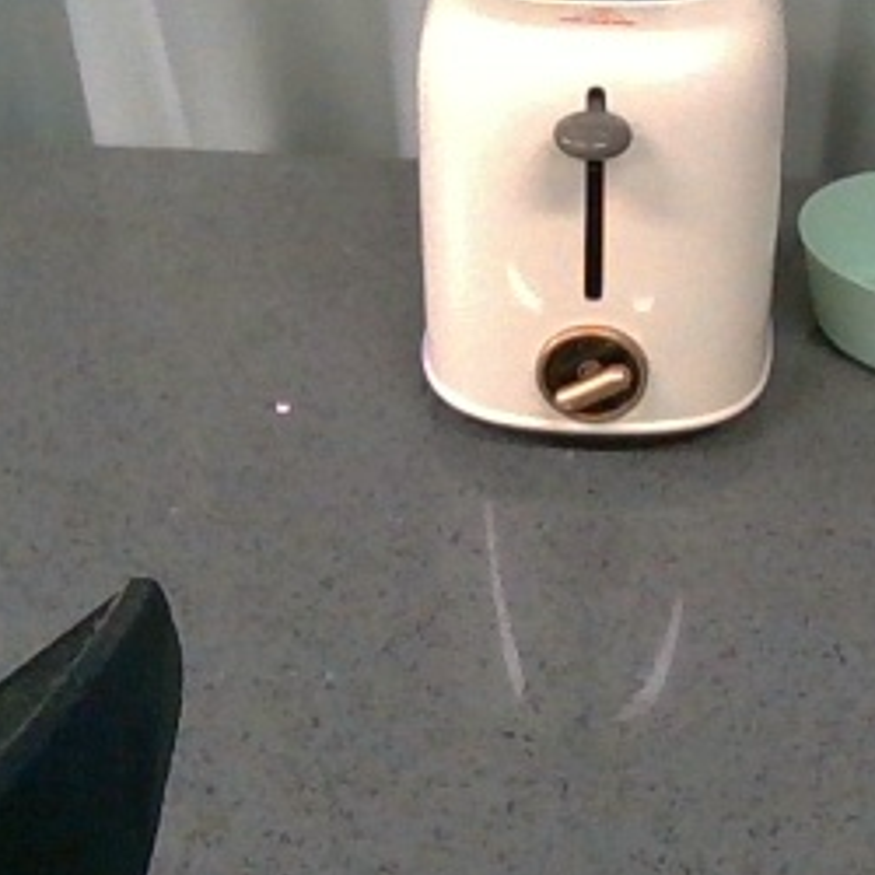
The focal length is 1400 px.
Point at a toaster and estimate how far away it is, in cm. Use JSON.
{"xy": [603, 131], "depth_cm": 43.8}
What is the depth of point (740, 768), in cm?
40.3
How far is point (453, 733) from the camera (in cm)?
41.2
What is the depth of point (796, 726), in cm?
41.7
